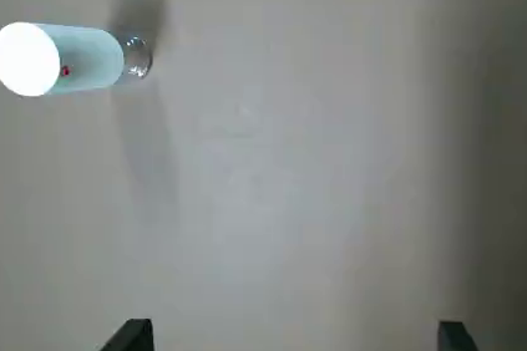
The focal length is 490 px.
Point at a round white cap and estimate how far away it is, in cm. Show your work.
Position in the image: (25, 55)
Opposite edges: (26, 23), (26, 95)
Size in the image = 95 - 23 = 72 px
Physical size ≈ 5.7 cm
Depth = focal length * physical size / size in the image = 490 * 5.7 / 72 = 38.8 cm
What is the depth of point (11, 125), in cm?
58.5
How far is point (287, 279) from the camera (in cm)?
61.1
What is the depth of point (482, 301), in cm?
60.1
